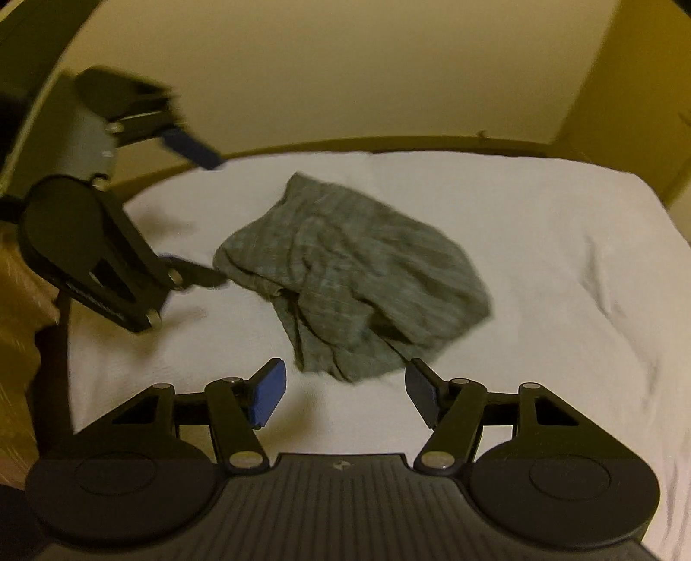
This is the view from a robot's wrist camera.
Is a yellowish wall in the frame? yep
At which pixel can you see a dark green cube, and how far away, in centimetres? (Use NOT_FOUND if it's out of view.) NOT_FOUND
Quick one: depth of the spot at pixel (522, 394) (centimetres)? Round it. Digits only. 8
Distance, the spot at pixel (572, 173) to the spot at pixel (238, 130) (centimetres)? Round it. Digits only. 107
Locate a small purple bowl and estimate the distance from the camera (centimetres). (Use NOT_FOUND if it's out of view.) NOT_FOUND
